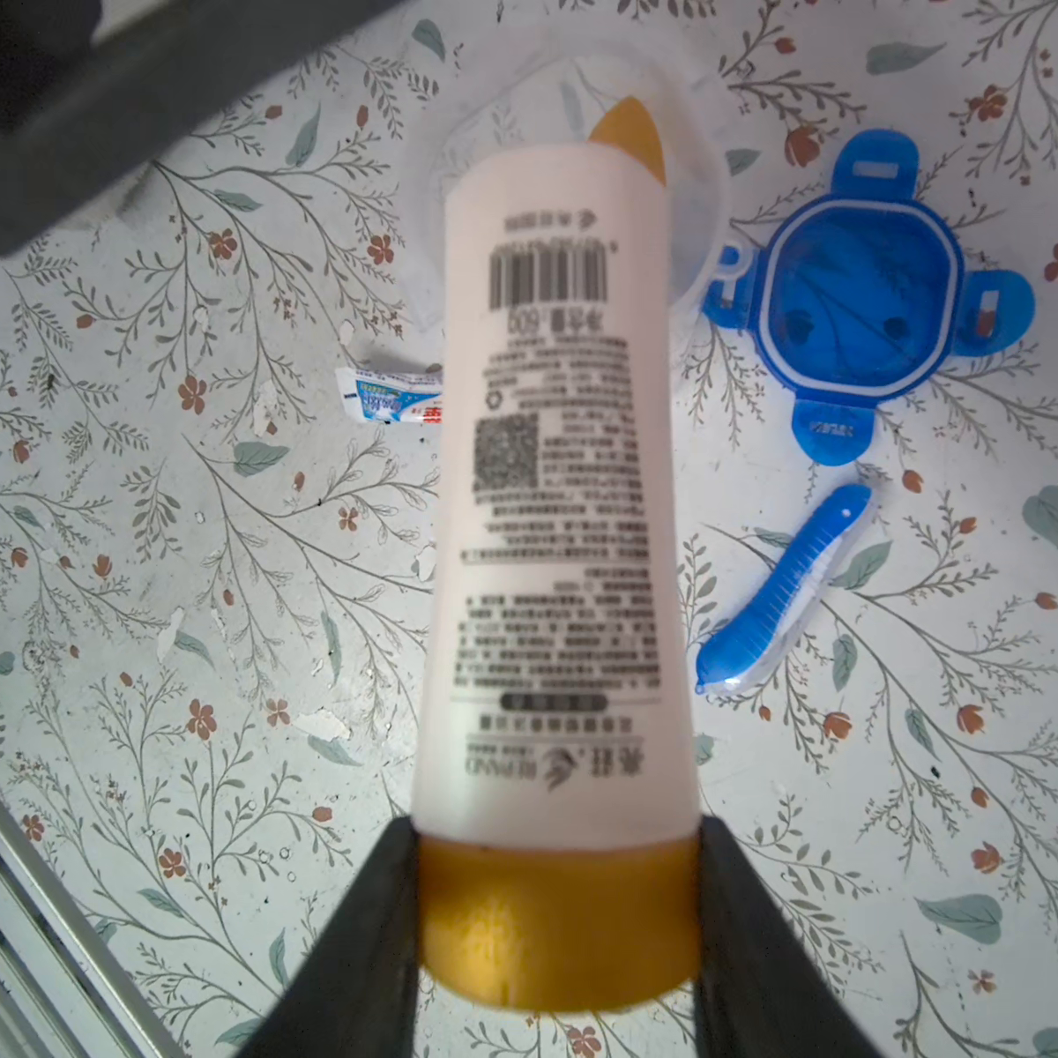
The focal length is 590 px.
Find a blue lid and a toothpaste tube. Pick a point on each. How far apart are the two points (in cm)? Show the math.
Blue lid: at (854, 299), depth ~ 25.9 cm
Toothpaste tube: at (383, 398), depth ~ 28.3 cm
Difference across the image ~ 21.6 cm
Depth difference = 28.3 - 25.9 = 2.4 cm
Straight-line distance = sqrt(difference across the image**2 + depth difference**2) = sqrt(21.6**2 + 2.4**2) = 21.7 cm
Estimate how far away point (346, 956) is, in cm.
6.6
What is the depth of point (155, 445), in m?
0.325
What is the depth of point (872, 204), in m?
0.250
